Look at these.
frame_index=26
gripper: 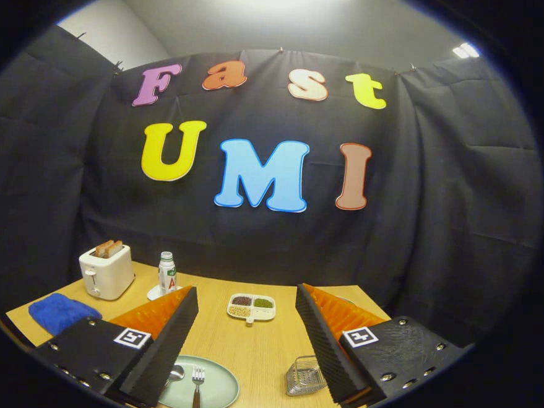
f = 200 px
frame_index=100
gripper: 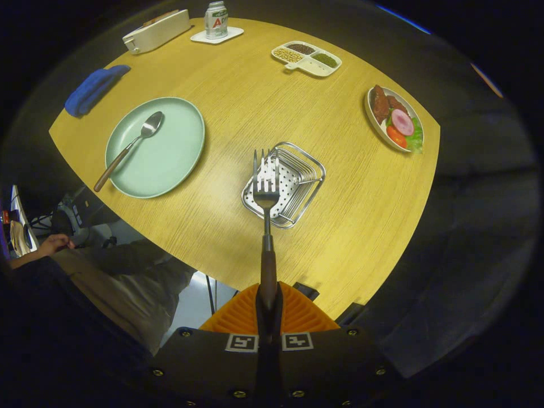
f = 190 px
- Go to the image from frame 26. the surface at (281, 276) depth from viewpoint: 772 mm
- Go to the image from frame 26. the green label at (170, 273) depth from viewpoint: 524 mm
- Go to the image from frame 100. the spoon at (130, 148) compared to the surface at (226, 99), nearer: the spoon at (130, 148)
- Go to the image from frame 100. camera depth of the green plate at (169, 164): 278 mm
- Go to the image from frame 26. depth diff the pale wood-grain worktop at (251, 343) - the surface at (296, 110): -340 mm
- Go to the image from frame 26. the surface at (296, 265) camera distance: 770 mm
